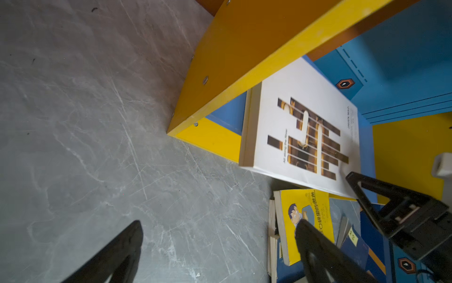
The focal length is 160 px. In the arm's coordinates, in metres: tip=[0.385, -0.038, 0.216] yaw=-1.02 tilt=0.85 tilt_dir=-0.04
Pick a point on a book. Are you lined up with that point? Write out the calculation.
Book: pixel (300, 143)
Spot straight below the gripper: (153, 195)
Error right in the image ≈ 0.147 m
Error up in the image ≈ 0.067 m
Image right, in the arm's axes = (cos(yaw), sin(yaw)) = (cos(-1.02), sin(-1.02)) = (0.523, -0.852)
Image up, in the arm's axes = (-sin(yaw), cos(yaw)) = (0.852, 0.523)
Move = error right × image right + error up × image up = 0.147 × (0.523, -0.852) + 0.067 × (0.852, 0.523) = (0.134, -0.090) m
Goal = tip + move = (0.385, -0.038) + (0.134, -0.090) = (0.519, -0.128) m
Length of the move = √(0.134² + (-0.090)²) = 0.161 m
Lined up (within 0.02 m)? 0.161 ≥ 0.02, so no
